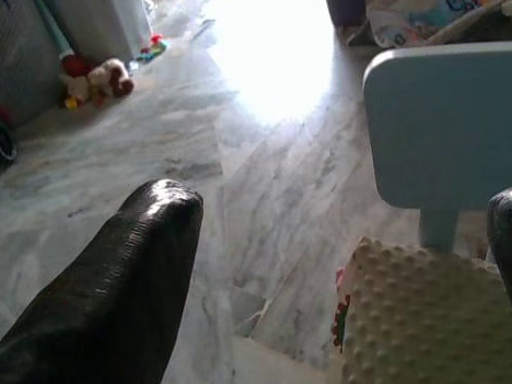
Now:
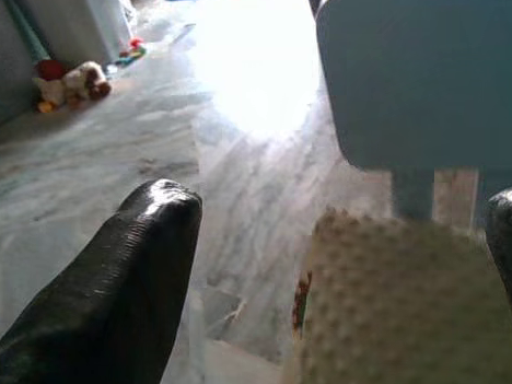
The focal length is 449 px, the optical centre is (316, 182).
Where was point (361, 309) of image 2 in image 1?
[395, 332]
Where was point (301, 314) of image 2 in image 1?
[340, 333]
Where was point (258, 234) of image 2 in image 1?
[281, 237]
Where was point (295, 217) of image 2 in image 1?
[316, 221]
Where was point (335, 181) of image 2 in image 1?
[352, 188]
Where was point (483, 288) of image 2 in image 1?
[500, 318]
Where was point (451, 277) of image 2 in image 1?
[472, 307]
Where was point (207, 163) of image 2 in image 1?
[230, 165]
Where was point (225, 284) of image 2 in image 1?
[251, 285]
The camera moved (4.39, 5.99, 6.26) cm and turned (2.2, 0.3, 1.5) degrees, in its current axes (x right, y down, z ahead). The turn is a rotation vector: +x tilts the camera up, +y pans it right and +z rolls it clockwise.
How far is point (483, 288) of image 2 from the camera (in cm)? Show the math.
In image 1: (500, 318)
Lens distortion: small
With the camera's turn undone = (500, 318) rotated by (-2.2, -0.3, -1.5) degrees = (503, 332)
Disparity in y = 332 − 288 = 44 px
Pixels from centre = 332 − 182 = 150 px
Depth = (focal length × move down − pixels from centre × move ahead) ÷ disparity = (449 × 5.99 − 150 × 6.26) ÷ 44 = (2689.51 − 939) ÷ 44 = 1750.51 ÷ 44 = 39.8 cm
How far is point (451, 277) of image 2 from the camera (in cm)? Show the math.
In image 1: (472, 307)
Lens distortion: small
With the camera's turn undone = (472, 307) rotated by (-2.2, -0.3, -1.5) degrees = (475, 321)
Disparity in y = 321 − 277 = 44 px
Pixels from centre = 321 − 182 = 139 px
Depth = (focal length × move down − pixels from centre × move ahead) ÷ disparity = (449 × 5.99 − 139 × 6.26) ÷ 44 = (2689.51 − 870.14) ÷ 44 = 1819.37 ÷ 44 = 41.3 cm
